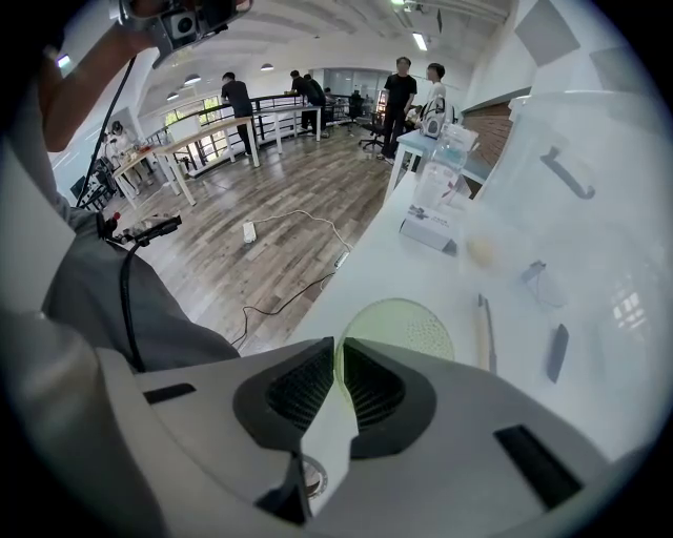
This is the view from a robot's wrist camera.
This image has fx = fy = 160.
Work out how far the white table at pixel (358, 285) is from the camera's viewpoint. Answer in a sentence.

It's roughly 211mm from the lens.

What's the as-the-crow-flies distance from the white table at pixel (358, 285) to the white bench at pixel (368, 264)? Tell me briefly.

Approximately 40mm.

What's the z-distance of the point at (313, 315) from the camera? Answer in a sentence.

That's 181mm.

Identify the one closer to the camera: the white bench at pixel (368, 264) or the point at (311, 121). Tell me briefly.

The white bench at pixel (368, 264), I think.

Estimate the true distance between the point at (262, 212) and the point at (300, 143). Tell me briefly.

Best guess: 2515mm.

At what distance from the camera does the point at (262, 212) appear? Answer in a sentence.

The depth is 1466mm.

